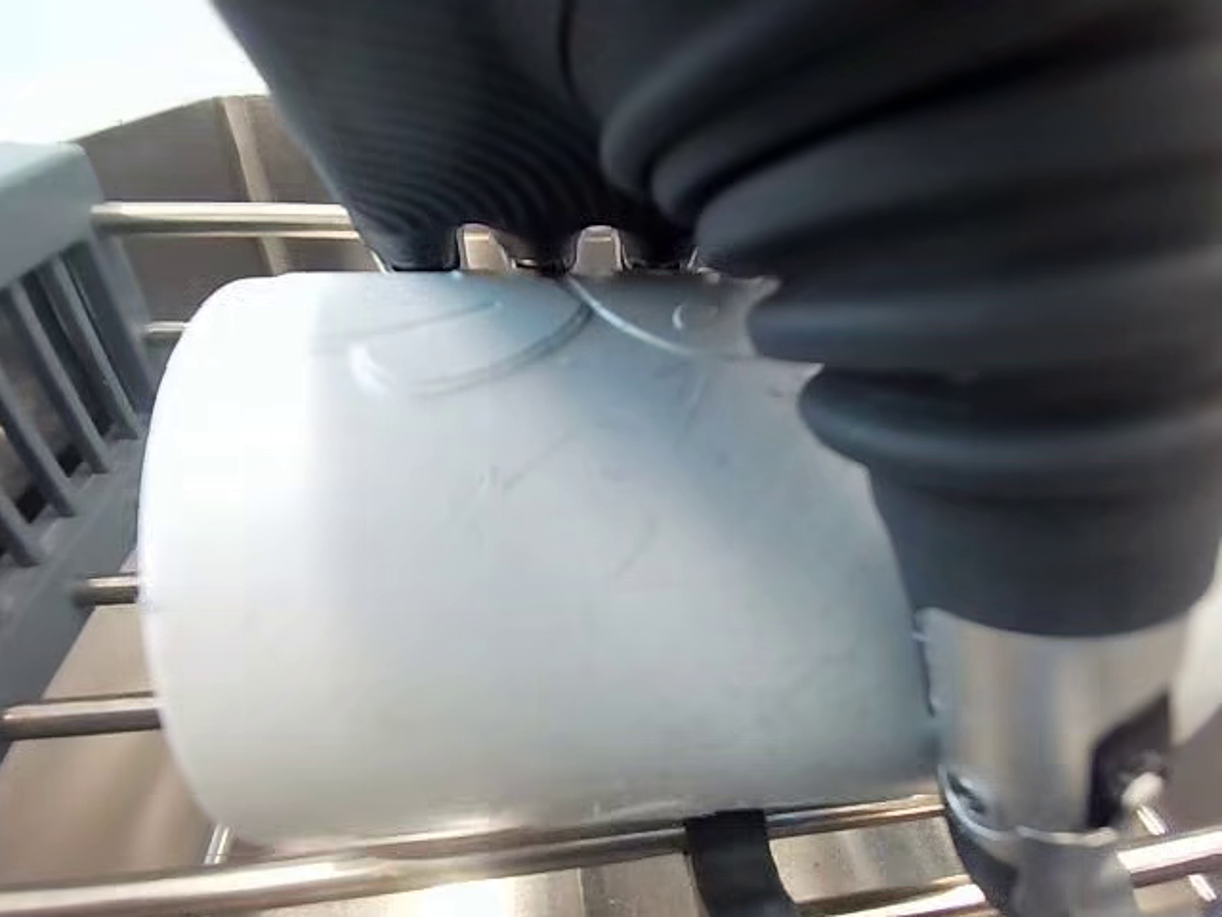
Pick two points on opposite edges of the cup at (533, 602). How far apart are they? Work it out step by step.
Real size ≈ 7.9 cm
Edges: (514, 273), (546, 828)
Size in the image = √((546 − 514)² + (828 − 273)²) = 556 px
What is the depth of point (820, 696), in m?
0.072
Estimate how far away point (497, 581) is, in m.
0.069
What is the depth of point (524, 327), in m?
0.078
